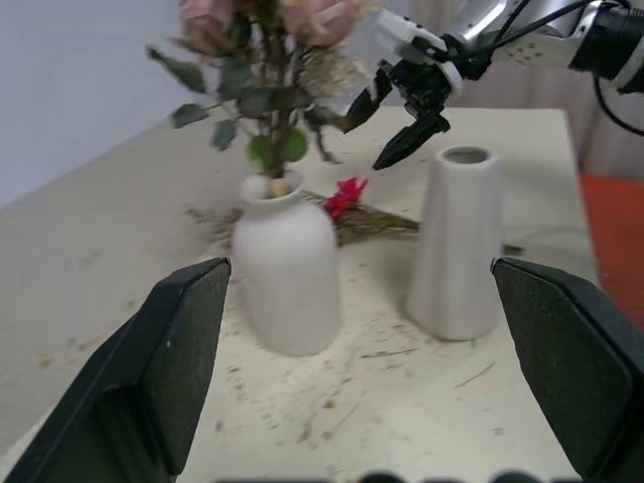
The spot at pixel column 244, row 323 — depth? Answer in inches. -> 13.5 in
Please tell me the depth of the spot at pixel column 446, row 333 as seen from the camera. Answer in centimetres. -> 30.0 cm
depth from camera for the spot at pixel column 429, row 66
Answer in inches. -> 14.2 in
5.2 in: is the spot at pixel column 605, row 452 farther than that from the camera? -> no
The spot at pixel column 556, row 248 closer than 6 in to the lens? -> no
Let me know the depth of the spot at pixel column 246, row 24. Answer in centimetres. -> 22.0 cm
